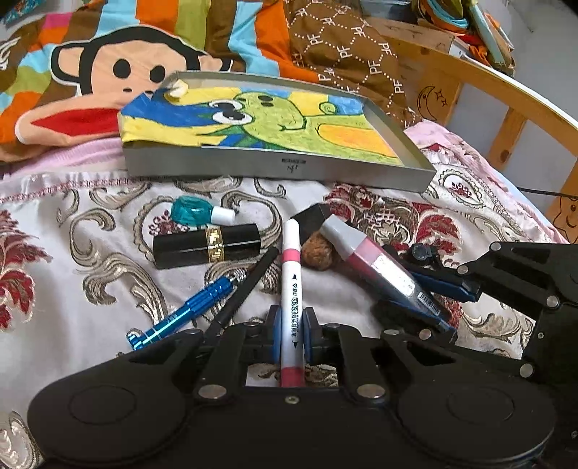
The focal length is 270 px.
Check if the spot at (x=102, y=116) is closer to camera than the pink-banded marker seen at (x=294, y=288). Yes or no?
no

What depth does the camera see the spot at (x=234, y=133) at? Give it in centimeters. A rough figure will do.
31cm

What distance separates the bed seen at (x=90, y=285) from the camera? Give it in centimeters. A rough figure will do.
15cm

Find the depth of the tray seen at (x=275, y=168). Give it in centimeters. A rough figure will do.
26cm

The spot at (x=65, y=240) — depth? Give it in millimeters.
170mm

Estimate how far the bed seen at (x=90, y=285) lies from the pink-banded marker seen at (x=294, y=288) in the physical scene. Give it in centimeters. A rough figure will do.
14cm

